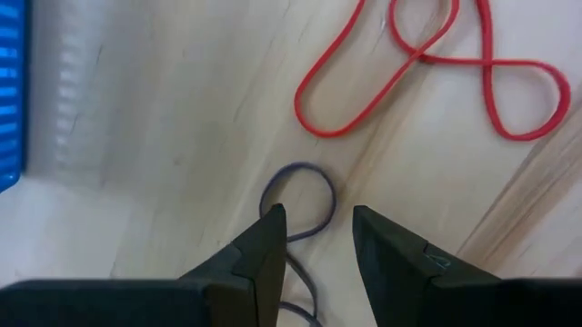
<question>What horizontal-and-vertical displacement aligns the gripper with the blue basket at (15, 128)? Roughly is fine.</question>
<answer>Left: 12 centimeters, up: 3 centimeters.</answer>
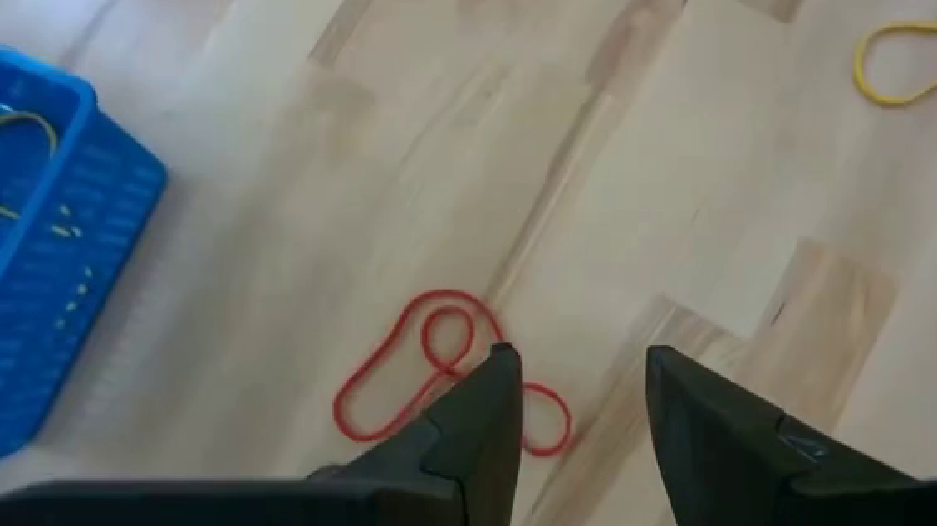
<question>What horizontal-and-vertical displacement aligns the gripper with the blue basket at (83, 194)? Roughly is fine.</question>
<answer>Left: 17 centimeters, up: 2 centimeters.</answer>
